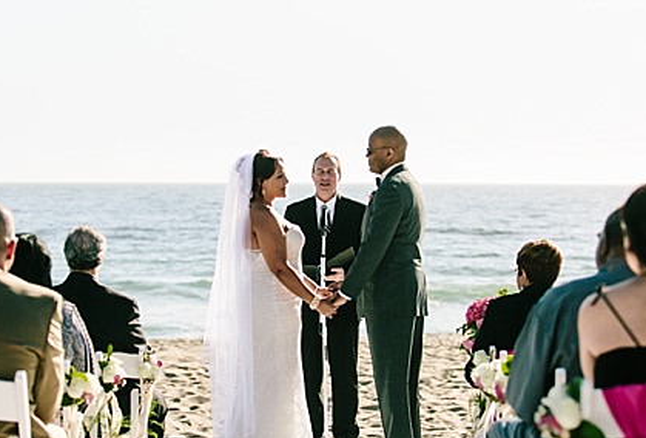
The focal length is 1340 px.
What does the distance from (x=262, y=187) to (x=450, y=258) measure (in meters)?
30.2

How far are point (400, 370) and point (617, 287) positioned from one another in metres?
3.83

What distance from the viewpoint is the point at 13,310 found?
4.57 m

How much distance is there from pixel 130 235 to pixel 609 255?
125ft

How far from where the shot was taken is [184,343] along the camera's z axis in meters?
19.1

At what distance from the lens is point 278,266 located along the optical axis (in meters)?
7.70

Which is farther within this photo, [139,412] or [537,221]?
[537,221]

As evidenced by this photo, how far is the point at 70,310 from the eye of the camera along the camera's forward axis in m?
5.63

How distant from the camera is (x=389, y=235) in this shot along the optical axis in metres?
7.65

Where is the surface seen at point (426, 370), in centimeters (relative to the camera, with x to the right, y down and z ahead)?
(117, 172, 1521)

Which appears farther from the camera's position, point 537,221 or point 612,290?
point 537,221

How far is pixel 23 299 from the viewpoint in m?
4.59

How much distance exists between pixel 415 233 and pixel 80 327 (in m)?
2.65

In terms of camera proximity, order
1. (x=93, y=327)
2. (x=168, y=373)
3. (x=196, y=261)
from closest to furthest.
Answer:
(x=93, y=327)
(x=168, y=373)
(x=196, y=261)

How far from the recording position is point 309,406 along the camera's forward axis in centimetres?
837

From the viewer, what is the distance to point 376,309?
25.4ft

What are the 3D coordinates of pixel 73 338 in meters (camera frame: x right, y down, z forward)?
(-1.05, 0.50, 5.59)

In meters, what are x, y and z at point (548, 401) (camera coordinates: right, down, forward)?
(0.65, 0.53, 3.92)

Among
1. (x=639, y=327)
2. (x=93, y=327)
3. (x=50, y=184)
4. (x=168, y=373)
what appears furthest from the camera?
(x=50, y=184)

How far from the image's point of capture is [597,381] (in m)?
3.98

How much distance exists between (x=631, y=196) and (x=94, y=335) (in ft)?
10.6

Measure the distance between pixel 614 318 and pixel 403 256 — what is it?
3830mm

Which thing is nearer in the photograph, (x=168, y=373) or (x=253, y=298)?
(x=253, y=298)
